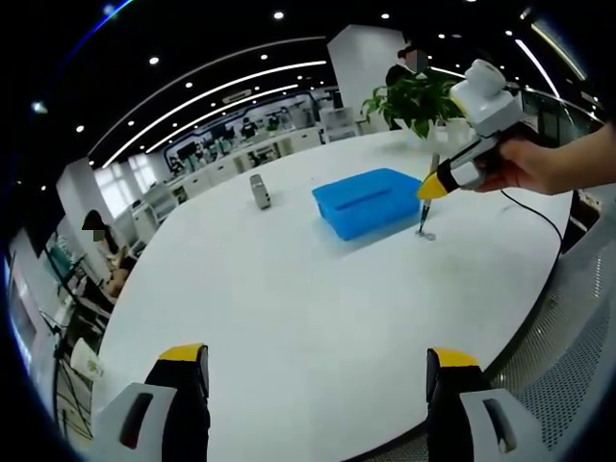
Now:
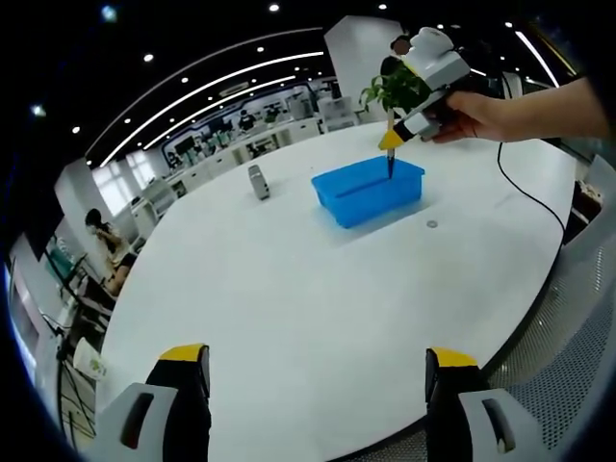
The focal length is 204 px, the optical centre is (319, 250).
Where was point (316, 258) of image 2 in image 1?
[316, 269]
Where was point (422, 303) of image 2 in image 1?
[419, 314]
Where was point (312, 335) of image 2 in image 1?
[312, 344]
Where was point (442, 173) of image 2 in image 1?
hidden
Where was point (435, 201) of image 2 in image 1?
[434, 214]
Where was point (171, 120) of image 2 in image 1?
[174, 125]
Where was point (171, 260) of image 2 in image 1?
[172, 266]
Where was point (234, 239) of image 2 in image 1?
[235, 247]
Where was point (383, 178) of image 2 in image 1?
[383, 191]
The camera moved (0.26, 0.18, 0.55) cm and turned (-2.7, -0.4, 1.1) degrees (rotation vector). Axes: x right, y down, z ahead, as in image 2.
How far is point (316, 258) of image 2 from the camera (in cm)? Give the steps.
Same point in image 1: (316, 269)
Lens distortion: small
Without the rotation = (316, 269) rotated by (2.7, 0.4, -1.1) degrees = (318, 259)
Disparity in x = 318 - 316 = 2 px, too small to triangulate
Depth by eye ≈ 27.0 cm
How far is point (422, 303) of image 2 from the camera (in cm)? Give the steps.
Same point in image 1: (419, 314)
Lens distortion: too large to triangulate
Depth by eye ≈ 18.0 cm
